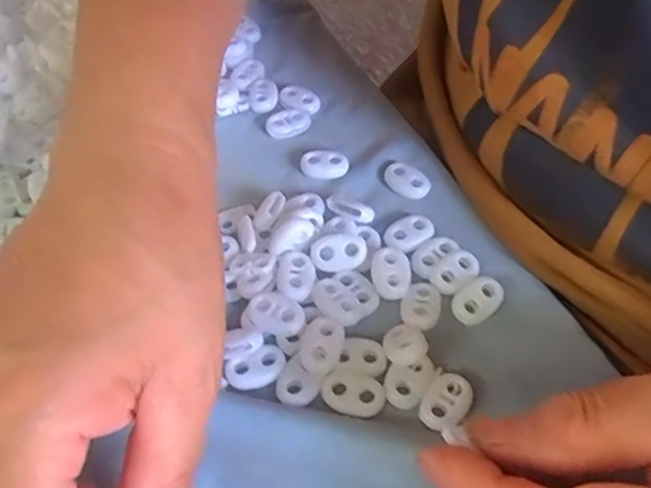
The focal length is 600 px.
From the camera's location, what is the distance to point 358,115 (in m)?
0.31

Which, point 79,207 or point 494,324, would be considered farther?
point 494,324

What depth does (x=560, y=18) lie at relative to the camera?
193 millimetres

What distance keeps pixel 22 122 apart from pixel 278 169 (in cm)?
12.1

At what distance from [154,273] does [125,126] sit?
2.06 inches

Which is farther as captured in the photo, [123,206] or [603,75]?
[603,75]

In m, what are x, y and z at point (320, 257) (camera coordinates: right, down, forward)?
(-0.002, 0.006, 0.240)

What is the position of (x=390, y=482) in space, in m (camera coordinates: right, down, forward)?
(0.021, 0.079, 0.196)

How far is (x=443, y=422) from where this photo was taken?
0.674 ft

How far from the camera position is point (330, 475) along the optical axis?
19.9 centimetres

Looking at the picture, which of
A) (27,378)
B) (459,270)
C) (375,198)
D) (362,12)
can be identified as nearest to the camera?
(27,378)

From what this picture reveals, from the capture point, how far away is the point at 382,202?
0.27 metres

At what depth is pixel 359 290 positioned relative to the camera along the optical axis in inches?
9.31

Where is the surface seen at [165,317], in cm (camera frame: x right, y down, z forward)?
(-4.2, 1.9, 15.5)

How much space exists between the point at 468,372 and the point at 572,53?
11.6 centimetres

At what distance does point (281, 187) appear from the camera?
0.913 ft

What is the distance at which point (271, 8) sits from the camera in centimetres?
35.2

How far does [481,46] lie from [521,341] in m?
0.11

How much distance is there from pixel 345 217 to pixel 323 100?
0.09 m

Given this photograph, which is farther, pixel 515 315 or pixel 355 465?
pixel 515 315

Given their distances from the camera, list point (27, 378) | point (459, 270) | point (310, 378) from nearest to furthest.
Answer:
point (27, 378), point (310, 378), point (459, 270)

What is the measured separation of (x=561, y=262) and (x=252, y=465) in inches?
5.64

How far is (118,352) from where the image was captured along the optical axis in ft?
0.48
